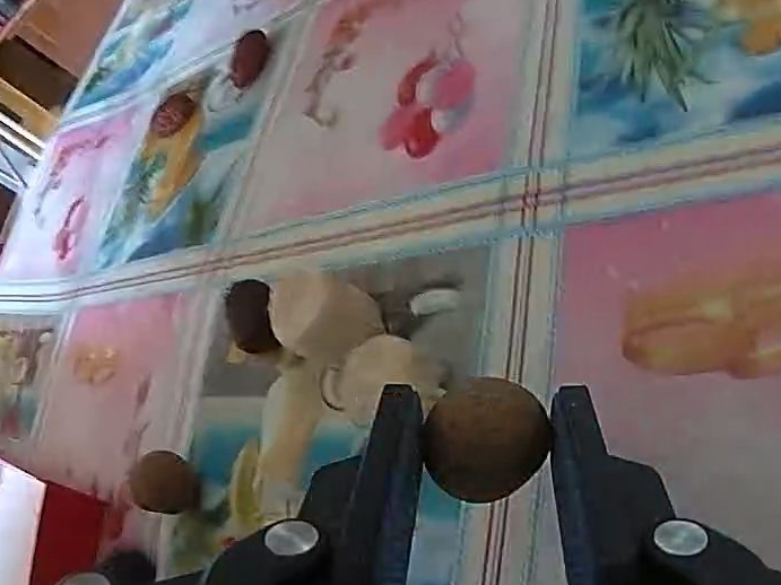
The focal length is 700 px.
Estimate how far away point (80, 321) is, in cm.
32.6
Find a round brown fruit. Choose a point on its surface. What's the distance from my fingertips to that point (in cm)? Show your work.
Where the fingertips would meet: pixel (490, 417), depth ≈ 12.9 cm
Round brown fruit: pixel (488, 453), depth ≈ 10.9 cm
Ahead = object depth - fingertip depth = 10.9 - 12.9 = -2.0 cm
Right of the fingertips ≈ 0.0 cm
Down from the fingertips ≈ 0.1 cm
Total distance = √(ahead² + right² + down²) = √((-2.0)² + 0.0² + 0.1²) = 2.0 cm
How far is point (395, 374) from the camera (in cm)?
16.9
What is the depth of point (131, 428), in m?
0.255
